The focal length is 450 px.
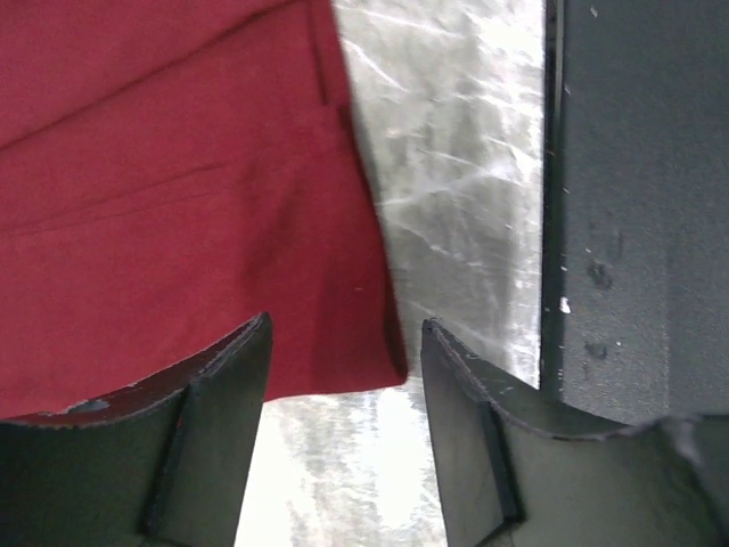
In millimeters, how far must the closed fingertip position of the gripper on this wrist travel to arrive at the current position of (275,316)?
55

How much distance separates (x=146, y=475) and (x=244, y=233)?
0.14 meters

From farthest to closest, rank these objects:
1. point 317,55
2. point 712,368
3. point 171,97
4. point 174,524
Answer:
point 171,97 > point 317,55 > point 712,368 > point 174,524

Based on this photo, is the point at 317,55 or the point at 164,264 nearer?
the point at 317,55

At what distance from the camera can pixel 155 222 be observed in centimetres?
20.9

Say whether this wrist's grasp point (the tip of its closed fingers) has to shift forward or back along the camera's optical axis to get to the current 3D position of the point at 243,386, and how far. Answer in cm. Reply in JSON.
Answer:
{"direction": "back", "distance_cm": 3.4}

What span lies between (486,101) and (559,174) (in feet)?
0.13

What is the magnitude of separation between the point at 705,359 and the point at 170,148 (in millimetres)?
232

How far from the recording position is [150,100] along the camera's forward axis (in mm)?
210

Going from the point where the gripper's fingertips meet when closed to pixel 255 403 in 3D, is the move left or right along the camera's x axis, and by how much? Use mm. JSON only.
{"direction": "left", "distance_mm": 25}

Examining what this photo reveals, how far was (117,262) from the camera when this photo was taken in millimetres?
217

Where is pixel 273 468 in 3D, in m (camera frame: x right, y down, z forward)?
(-0.041, 0.088, 0.203)

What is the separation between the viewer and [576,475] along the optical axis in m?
0.05

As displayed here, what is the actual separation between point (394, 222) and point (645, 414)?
0.377 feet

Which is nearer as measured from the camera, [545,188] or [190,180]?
[545,188]

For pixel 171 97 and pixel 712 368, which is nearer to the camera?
pixel 712 368

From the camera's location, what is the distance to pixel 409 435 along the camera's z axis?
184 millimetres

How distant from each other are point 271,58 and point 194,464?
16.9 centimetres

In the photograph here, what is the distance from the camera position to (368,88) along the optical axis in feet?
0.60

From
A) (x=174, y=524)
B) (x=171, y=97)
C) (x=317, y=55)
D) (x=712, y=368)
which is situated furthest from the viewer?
(x=171, y=97)

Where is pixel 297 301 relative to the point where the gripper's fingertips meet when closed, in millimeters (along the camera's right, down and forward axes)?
(-22, -7, 42)

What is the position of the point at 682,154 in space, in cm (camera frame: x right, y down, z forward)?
(10.9, -4.1, 15.0)

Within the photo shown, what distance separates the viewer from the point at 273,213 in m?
0.19

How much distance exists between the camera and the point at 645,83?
0.15 metres

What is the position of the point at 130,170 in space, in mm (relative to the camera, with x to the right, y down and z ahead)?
(-113, -52, 215)

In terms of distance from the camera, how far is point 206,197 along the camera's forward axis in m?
0.20

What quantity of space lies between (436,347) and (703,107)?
124 mm
